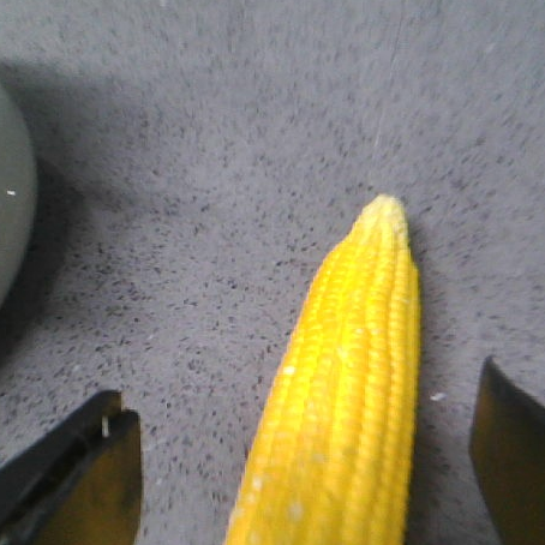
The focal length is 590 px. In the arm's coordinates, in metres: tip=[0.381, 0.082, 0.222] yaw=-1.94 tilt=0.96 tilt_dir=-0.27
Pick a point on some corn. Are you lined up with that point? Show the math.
Corn: at (335, 414)
Spot straight below the gripper: (336, 499)
Error right in the image: about 0.001 m
Error up in the image: about 0.024 m
Image right, in the arm's axes = (cos(yaw), sin(yaw)) = (cos(-1.94), sin(-1.94)) = (-0.361, -0.933)
Image up, in the arm's axes = (-sin(yaw), cos(yaw)) = (0.933, -0.361)
Move = error right * image right + error up * image up = 0.001 * (-0.361, -0.933) + 0.024 * (0.933, -0.361) = (0.022, -0.010) m
New position = tip + move = (0.381, 0.082) + (0.022, -0.010) = (0.403, 0.072) m
Distance to move = sqrt(0.022^2 + (-0.010)^2) = 0.024 m
Lined up (within 0.02 m)? 0.024 >= 0.02, so no
